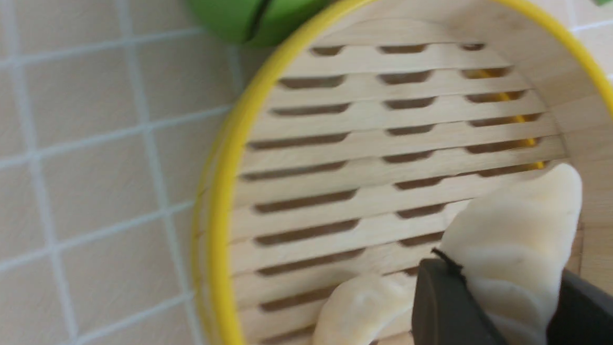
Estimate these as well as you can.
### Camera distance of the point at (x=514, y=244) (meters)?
The estimated depth of the point at (x=514, y=244) from the camera is 0.105 meters.

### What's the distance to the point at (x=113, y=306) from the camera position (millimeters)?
The point at (x=113, y=306) appears at a camera distance of 222 millimeters.

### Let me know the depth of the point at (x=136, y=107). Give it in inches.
From the lens, the point at (x=136, y=107) is about 9.6 inches away.

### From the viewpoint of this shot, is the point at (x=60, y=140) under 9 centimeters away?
no

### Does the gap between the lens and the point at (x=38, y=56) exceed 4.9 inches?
yes

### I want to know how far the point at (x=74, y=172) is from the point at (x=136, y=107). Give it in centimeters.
The 3D distance between the point at (x=74, y=172) and the point at (x=136, y=107) comes to 4.4 centimeters.

